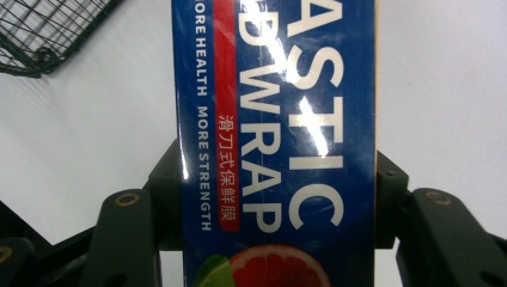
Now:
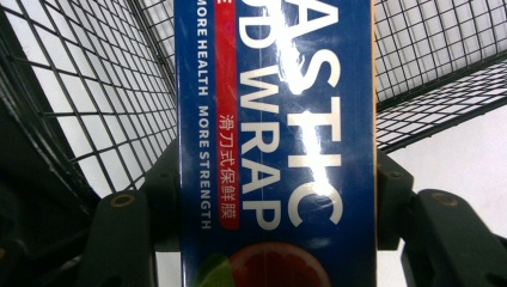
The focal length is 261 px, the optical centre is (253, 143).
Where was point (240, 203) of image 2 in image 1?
moved
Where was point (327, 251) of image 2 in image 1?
moved
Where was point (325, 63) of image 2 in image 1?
moved
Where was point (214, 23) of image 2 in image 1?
moved
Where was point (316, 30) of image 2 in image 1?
moved
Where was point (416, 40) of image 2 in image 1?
out of view
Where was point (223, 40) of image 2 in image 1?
moved
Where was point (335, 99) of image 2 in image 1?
moved
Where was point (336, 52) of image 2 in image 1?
moved
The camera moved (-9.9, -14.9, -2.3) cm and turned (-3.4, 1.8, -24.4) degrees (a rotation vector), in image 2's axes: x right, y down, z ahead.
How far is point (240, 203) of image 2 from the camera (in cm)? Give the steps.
Same point in image 1: it moved, so can't triangulate
Depth by eye ≈ 7.0 cm
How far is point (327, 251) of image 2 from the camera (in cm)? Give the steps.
Same point in image 1: it moved, so can't triangulate
Depth by eye ≈ 7.1 cm
